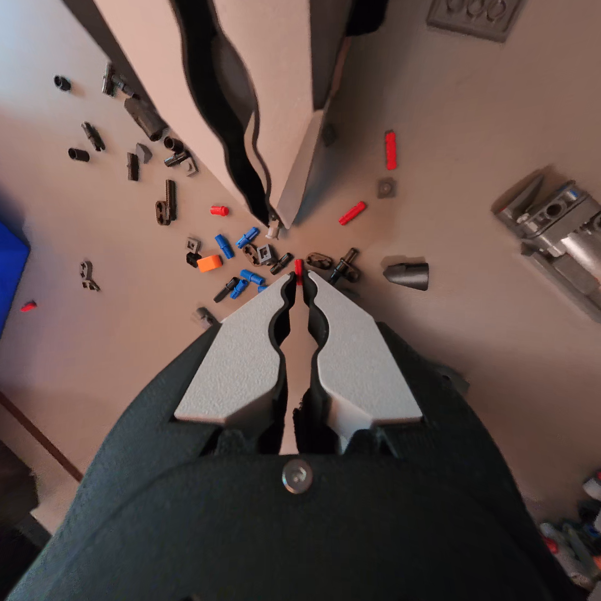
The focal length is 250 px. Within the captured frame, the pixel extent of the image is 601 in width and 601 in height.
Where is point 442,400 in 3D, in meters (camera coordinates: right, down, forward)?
(0.038, 0.027, 0.068)

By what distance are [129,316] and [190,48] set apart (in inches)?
7.24

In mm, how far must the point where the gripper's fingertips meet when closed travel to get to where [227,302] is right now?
57

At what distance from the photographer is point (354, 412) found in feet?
0.21

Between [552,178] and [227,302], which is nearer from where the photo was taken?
[552,178]

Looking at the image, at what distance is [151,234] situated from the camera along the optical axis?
0.17 meters

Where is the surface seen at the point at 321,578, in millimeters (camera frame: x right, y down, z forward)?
(3, 42, 38)

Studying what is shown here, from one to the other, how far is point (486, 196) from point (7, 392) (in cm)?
46.6

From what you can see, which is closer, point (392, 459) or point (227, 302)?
point (392, 459)

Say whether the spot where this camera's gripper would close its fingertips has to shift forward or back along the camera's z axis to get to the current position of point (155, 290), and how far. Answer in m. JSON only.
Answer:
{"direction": "forward", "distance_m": 0.034}

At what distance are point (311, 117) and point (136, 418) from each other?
0.10m

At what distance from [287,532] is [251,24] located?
0.11 meters

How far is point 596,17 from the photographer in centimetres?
9.5

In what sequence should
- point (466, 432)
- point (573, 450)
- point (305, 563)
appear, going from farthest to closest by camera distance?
point (573, 450), point (466, 432), point (305, 563)

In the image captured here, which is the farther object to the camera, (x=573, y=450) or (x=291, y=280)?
(x=573, y=450)

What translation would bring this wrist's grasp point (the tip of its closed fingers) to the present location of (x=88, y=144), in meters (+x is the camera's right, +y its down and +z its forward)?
(-0.139, -0.087, 0.013)

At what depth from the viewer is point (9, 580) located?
663 millimetres

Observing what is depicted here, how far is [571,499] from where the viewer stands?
0.15m

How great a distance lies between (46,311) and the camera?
222mm

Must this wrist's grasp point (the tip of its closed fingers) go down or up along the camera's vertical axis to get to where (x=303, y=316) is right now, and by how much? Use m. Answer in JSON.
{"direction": "down", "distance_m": 0.026}

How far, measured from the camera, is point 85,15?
0.242ft

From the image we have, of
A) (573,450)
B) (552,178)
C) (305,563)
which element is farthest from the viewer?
(573,450)

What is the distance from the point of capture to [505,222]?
11.6 cm

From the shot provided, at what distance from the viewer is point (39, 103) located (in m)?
0.17

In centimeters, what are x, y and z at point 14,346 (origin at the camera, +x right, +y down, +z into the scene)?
(-28.3, 4.5, 24.9)

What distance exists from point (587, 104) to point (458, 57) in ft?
0.18

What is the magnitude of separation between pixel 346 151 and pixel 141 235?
0.474ft
